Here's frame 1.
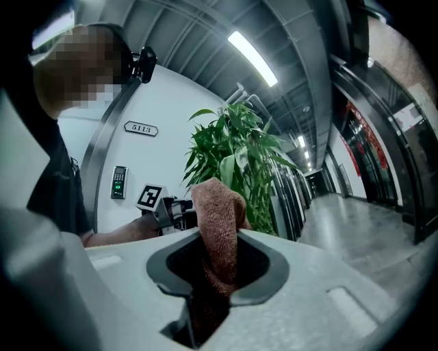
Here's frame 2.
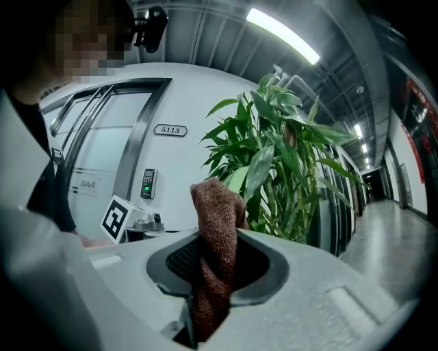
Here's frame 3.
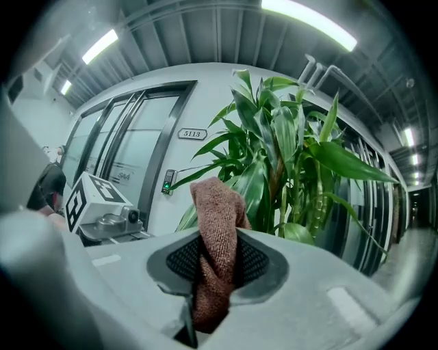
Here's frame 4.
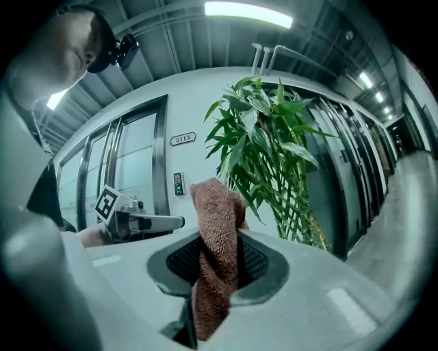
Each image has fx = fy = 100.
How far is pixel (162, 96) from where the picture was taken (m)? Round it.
approximately 1.1 m
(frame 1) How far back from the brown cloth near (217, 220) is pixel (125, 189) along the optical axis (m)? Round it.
approximately 0.4 m
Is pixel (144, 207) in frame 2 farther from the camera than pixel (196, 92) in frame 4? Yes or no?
no
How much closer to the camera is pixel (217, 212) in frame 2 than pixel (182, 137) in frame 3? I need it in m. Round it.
0.7 m
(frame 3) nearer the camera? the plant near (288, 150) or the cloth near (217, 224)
the cloth
